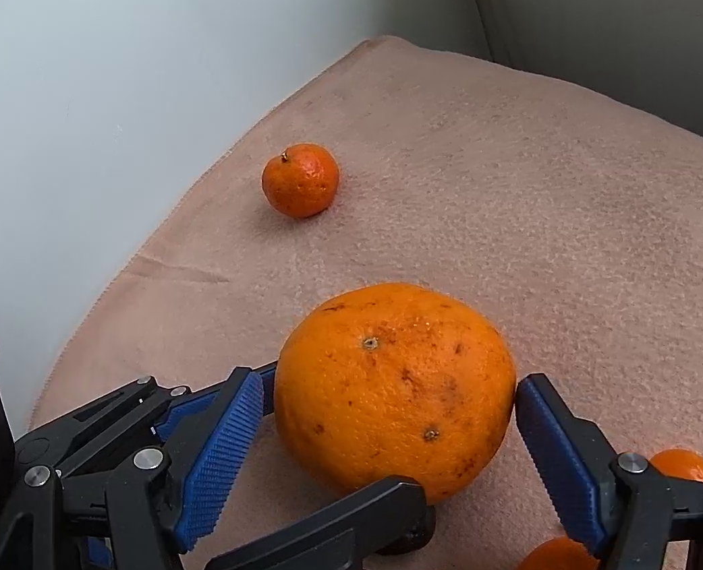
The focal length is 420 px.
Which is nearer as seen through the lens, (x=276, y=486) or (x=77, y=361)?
(x=276, y=486)

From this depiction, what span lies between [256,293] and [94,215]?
13.1 centimetres

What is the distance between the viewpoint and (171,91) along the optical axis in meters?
0.23

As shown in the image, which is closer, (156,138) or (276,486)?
(276,486)

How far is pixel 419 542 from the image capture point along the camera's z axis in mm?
112

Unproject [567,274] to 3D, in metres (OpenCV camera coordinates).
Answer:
(0.082, -0.003, 0.143)

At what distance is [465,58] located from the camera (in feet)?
0.76

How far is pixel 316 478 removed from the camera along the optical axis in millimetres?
110

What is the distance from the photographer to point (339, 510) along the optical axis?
0.08 metres

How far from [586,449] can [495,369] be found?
0.122 feet

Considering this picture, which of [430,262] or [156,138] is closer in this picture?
[430,262]

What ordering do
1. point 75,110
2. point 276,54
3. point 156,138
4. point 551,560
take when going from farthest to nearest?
point 276,54 > point 156,138 > point 75,110 > point 551,560

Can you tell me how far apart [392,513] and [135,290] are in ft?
0.77

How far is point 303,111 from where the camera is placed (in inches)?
10.56

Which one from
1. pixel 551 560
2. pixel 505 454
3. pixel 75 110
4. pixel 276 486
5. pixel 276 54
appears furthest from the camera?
pixel 276 54

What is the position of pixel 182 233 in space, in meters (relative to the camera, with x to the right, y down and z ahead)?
(-0.113, -0.033, 0.259)

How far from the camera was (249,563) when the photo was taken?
6.8 cm

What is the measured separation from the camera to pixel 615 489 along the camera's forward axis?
0.06m

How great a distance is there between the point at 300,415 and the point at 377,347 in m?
0.03

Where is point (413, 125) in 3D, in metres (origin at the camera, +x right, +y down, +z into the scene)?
(0.034, -0.089, 0.219)

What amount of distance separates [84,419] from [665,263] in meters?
0.24

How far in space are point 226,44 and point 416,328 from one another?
23.0 cm

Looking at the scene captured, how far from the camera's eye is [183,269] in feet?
0.80
